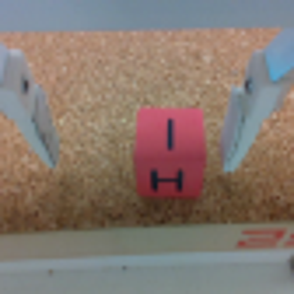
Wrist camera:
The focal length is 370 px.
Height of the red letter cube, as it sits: 1.4 in
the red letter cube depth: 7.0 in
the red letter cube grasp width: 1.3 in
